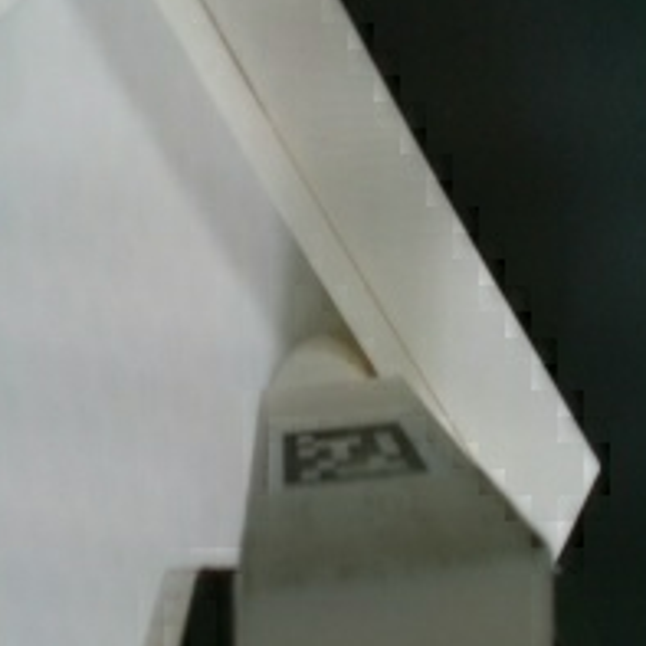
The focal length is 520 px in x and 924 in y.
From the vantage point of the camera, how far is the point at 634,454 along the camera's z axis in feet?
0.51

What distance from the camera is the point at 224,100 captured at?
0.11 metres

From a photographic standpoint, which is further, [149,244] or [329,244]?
[149,244]

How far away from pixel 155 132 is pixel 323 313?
0.167 feet

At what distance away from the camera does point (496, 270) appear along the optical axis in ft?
0.48

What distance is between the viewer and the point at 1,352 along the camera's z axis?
13.6 cm

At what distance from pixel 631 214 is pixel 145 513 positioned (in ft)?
0.48

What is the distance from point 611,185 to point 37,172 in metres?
0.16

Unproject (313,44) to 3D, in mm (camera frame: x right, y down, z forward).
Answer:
(-2, -33, 111)

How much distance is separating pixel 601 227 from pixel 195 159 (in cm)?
11.5

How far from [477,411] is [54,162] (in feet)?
0.36

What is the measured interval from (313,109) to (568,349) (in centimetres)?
8.9

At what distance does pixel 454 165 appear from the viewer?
0.471 feet

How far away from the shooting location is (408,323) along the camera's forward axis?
0.12 metres

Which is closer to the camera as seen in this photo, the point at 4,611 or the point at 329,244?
the point at 329,244

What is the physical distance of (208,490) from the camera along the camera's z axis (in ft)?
0.47

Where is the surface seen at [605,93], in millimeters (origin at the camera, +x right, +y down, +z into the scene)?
(80, -36, 147)

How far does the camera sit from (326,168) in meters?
0.11

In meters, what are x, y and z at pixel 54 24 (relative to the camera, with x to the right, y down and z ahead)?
(-0.067, -0.042, 0.130)

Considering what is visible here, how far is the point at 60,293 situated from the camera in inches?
5.35

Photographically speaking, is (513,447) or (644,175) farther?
(644,175)
